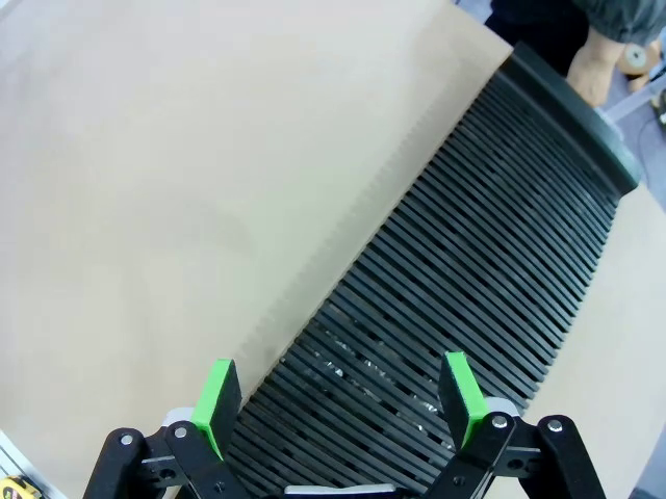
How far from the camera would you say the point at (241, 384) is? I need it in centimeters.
23.8 centimeters
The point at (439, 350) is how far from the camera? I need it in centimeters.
24.0 centimeters
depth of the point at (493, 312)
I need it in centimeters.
25.0 centimeters
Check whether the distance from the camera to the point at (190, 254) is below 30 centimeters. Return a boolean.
True
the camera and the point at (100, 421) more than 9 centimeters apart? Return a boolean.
True
